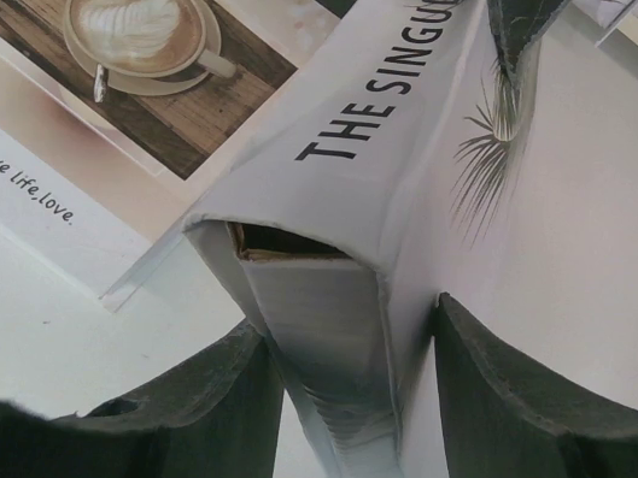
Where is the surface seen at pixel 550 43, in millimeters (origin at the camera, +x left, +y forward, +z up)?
(-191, 414, 161)

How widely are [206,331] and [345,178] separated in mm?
200

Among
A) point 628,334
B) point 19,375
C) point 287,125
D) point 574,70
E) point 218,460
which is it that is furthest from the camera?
point 574,70

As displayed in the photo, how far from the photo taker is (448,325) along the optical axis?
0.122 m

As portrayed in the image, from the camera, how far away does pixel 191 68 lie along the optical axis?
0.279 metres

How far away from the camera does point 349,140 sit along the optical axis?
0.103 m

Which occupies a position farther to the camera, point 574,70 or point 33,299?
point 574,70

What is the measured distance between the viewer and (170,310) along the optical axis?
0.904ft

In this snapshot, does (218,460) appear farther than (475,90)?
No

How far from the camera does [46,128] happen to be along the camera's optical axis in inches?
9.84

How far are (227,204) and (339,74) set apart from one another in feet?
0.151

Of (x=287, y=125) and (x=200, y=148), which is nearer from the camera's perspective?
(x=287, y=125)

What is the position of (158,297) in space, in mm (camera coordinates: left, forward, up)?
(82, 277, -31)

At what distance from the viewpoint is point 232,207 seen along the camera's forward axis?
91 millimetres

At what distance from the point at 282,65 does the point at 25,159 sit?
0.136 m

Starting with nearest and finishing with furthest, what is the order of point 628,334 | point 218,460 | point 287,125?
point 218,460
point 287,125
point 628,334

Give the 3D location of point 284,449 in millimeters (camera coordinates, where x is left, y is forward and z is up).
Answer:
(17, 267, -108)

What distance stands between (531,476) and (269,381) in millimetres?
66

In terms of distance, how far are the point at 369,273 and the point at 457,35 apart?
0.227 ft

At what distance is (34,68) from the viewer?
0.258 m

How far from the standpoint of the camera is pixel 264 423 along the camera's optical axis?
111 millimetres

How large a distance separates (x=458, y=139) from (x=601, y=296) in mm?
277

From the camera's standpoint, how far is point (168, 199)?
0.831 ft
